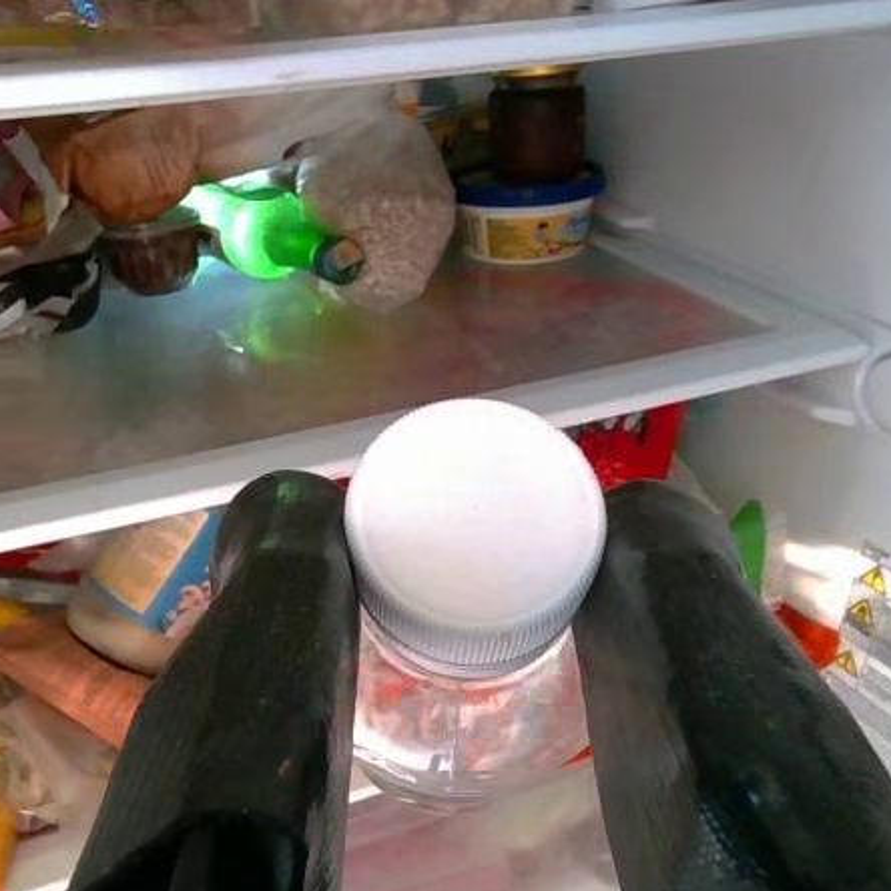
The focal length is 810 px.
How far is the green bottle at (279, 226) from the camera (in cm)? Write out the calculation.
Physical size ≈ 6.3 cm
Endpoints: (243, 271), (300, 201)
Size in the image = √((300 − 243)² + (271 − 201)²) = 90 px
Depth = focal length × physical size ÷ size in the image = 810 × 6.3 ÷ 90 = 56.7 cm
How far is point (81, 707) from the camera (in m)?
0.43
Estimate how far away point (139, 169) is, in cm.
48.4
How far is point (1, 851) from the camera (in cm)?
39.8
